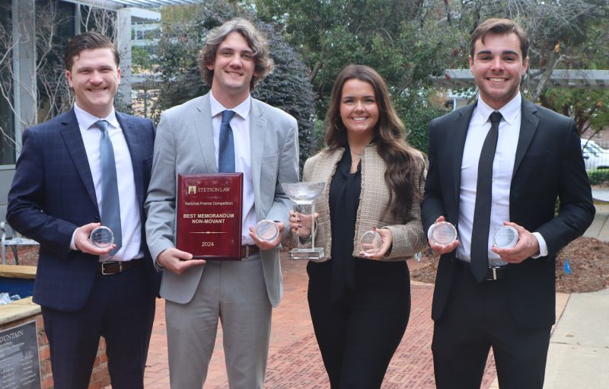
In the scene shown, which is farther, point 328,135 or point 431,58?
point 431,58

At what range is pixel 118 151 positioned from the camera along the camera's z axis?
11.7ft

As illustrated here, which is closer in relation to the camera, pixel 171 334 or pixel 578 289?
pixel 171 334

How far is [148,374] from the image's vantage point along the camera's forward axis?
5582 mm

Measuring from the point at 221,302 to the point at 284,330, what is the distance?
367cm

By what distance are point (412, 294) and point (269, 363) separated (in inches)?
122

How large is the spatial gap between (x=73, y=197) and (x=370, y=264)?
1500 millimetres

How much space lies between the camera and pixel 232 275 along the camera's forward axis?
11.3 feet

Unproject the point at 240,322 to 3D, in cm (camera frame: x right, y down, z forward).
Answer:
(-31, 62, 347)

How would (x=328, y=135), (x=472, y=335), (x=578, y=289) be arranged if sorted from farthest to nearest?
1. (x=578, y=289)
2. (x=328, y=135)
3. (x=472, y=335)

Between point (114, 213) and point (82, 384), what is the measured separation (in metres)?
0.87

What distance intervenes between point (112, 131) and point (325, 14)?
9.27 m

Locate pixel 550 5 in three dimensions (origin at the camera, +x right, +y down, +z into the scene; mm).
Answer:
(4175, -3201, 12031)

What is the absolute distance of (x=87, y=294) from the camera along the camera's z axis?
11.1 ft

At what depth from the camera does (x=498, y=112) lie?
10.6 feet

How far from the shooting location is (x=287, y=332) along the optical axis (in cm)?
697

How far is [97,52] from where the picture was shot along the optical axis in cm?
350

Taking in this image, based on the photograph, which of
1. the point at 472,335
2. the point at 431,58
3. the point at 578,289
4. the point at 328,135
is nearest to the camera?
the point at 472,335

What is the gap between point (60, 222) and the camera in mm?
3352

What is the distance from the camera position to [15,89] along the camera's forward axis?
13.1 m

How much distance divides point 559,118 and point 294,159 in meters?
1.30

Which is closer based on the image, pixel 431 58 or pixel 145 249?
pixel 145 249

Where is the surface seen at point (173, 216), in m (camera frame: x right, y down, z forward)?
(-0.64, 0.11, 3.47)
